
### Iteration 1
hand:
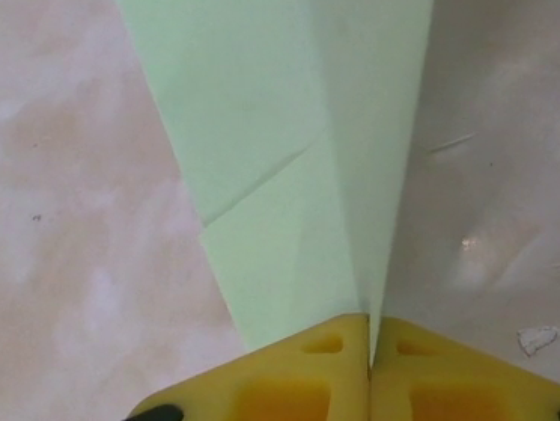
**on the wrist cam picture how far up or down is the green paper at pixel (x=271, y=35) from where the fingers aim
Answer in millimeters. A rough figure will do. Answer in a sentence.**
For the arm to point straight at the green paper at pixel (x=271, y=35), its up/down shift in the gripper's own frame is 34 mm up.

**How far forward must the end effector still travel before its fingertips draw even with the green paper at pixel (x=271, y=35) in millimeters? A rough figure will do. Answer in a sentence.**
Counting only the direction the gripper points, the green paper at pixel (x=271, y=35) is ahead of the jaw tips by 54 mm.


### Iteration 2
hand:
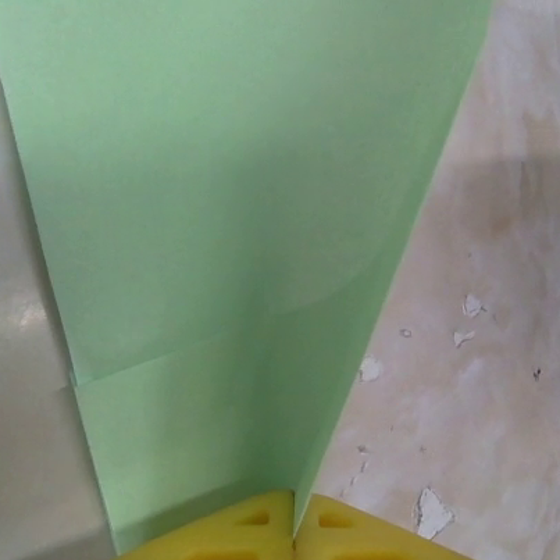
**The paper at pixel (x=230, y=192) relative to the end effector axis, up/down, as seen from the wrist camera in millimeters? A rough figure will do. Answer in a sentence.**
The up/down offset of the paper at pixel (x=230, y=192) from the tool axis, in the tool frame, is 49 mm up.

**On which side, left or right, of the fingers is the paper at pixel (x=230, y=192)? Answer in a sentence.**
Relative to my fingers, the paper at pixel (x=230, y=192) is on my left.

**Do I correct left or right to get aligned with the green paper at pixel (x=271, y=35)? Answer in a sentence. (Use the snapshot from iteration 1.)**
Measured against the claw, the green paper at pixel (x=271, y=35) lies left.

